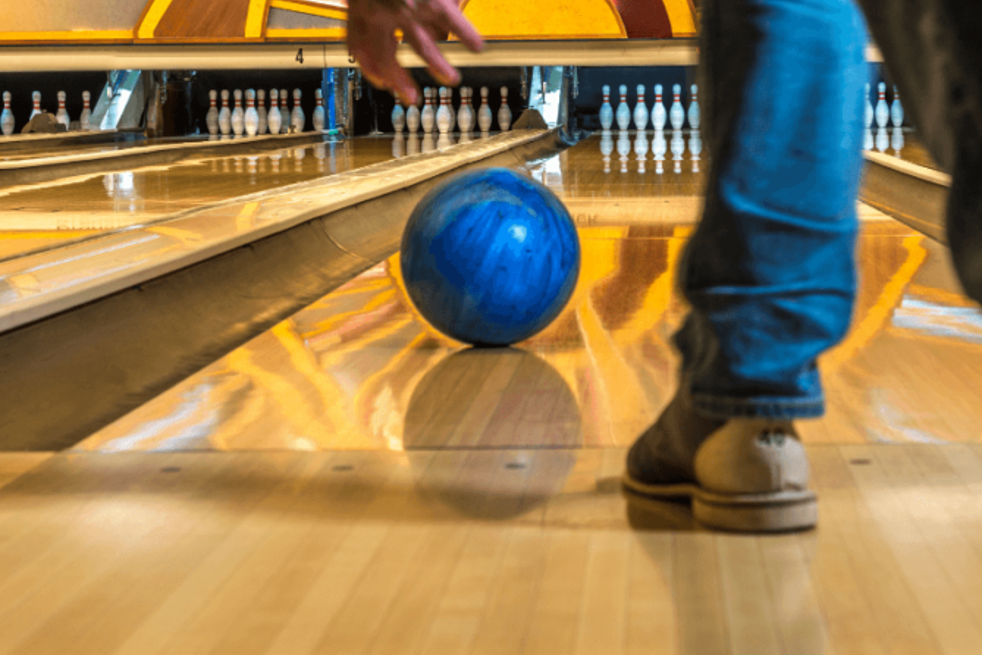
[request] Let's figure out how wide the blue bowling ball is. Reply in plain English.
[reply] The physical width of the blue bowling ball comes out to 0.7 ft.
